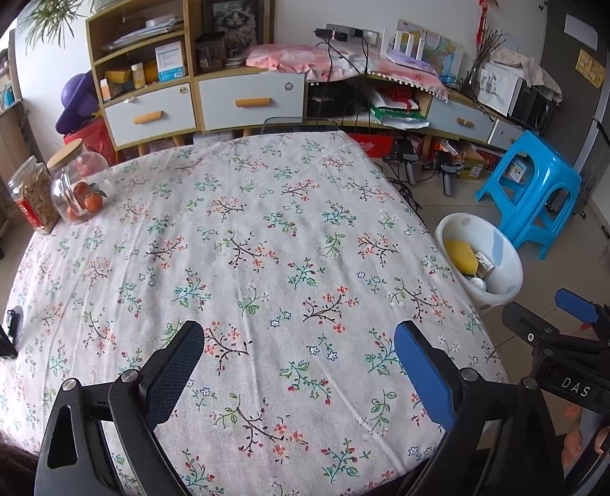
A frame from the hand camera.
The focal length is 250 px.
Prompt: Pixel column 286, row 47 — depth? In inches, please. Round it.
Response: 30 in

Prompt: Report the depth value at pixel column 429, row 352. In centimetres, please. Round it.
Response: 8 cm

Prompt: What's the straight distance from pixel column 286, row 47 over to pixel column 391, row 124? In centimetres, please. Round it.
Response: 55 cm

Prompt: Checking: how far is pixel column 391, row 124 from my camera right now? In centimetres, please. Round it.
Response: 91 cm

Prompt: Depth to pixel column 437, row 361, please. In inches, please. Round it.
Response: 3 in

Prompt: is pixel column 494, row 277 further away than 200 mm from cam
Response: yes

